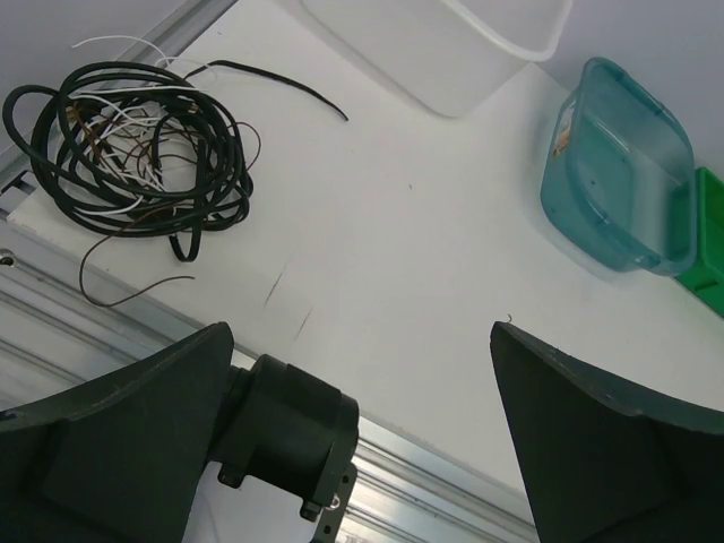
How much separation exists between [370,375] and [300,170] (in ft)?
0.75

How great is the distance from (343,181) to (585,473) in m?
0.45

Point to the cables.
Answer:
(123,153)

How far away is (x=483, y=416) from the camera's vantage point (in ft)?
1.55

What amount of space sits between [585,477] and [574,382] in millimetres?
18

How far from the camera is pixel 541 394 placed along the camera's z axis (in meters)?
0.11

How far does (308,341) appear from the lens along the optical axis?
1.371 ft

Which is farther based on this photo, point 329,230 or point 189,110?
point 329,230

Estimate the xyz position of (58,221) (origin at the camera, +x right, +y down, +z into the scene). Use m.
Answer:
(-0.253, -0.047, 0.362)

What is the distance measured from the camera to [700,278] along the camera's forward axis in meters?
0.71

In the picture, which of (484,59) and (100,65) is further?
(484,59)

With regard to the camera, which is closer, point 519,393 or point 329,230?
point 519,393

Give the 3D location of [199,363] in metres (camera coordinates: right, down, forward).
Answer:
(-0.045, 0.023, 0.121)

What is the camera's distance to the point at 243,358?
1.259 feet

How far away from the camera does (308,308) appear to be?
429mm

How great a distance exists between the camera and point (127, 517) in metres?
0.09

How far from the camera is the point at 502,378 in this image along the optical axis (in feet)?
0.45

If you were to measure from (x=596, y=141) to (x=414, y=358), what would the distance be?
0.58m
